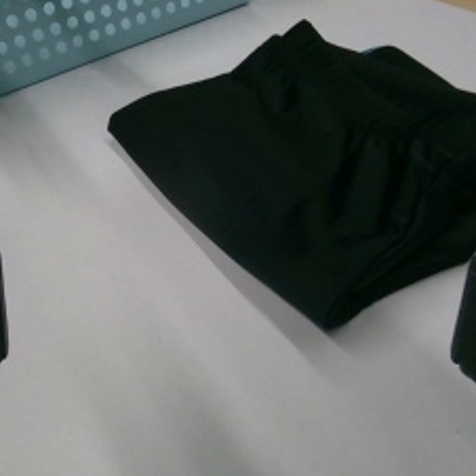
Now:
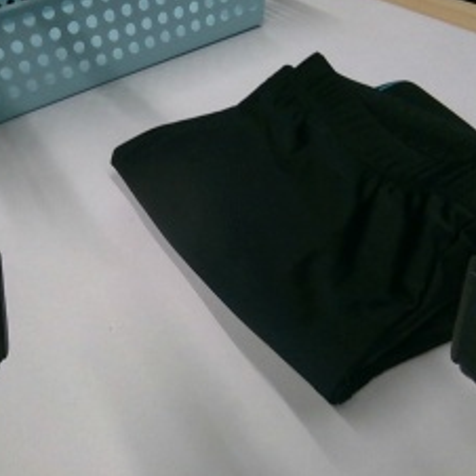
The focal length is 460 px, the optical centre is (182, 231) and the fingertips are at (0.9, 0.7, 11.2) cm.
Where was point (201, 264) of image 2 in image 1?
[198, 216]
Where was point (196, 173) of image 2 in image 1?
[191, 134]
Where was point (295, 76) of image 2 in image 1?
[283, 44]
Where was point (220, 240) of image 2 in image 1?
[216, 193]
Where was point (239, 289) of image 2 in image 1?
[235, 234]
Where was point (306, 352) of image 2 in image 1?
[300, 283]
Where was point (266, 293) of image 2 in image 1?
[261, 236]
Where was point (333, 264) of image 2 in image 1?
[324, 208]
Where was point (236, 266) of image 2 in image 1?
[232, 215]
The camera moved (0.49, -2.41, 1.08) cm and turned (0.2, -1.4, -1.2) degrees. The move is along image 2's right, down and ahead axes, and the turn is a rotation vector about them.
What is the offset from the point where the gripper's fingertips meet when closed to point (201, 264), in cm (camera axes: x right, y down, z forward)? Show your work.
Match in image 1: (198, 216)
Lens distortion: small
Corrected for the turn = (198, 216) rotated by (-0.2, 1.4, 1.2) degrees = (210, 218)
Disparity in y = 218 − 264 = -46 px
Pixels from centre = 218 − 231 = -13 px
Depth = (focal length × move down − pixels from centre × move ahead) / disparity = (460 × (-2.41) − (-13) × 1.08) / (-46) = (-1108.6 − (-14.04)) / (-46) = -1094.56 / (-46) = 23.8 cm
Right of the camera = (x − centre x) × depth / focal length = (201 − 182) × 23.8 / 460 = 1.0 cm
Down from the camera = (y − centre y) × depth / focal length = (264 − 231) × 23.8 / 460 = 1.7 cm
From the fingertips = (right, down, depth) − fingertips = (1.0, 1.7, 23.8) − (0.9, 0.7, 11.2) = (0.1, 1.0, 12.6) cm
Would closing now pinch that exact spot? no
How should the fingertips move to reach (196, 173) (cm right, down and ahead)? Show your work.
Match in image 1: (191, 134)
Lens distortion: small
Corrected for the turn = (191, 134) rotated by (-0.2, 1.4, 1.2) degrees = (204, 136)
Disparity in y = 136 − 173 = -37 px
Pixels from centre = 136 − 231 = -95 px
Depth = (focal length × move down − pixels from centre × move ahead) / disparity = (460 × (-2.41) − (-95) × 1.08) / (-37) = (-1108.6 − (-102.6)) / (-37) = -1006 / (-37) = 27.2 cm
Right of the camera = (x − centre x) × depth / focal length = (196 − 182) × 27.2 / 460 = 0.8 cm
Down from the camera = (y − centre y) × depth / focal length = (173 − 231) × 27.2 / 460 = -3.4 cm
From the fingertips = (right, down, depth) − fingertips = (0.8, -3.4, 27.2) − (0.9, 0.7, 11.2) = (-0.1, -4.1, 16.0) cm
Would closing now pinch that exact spot? no
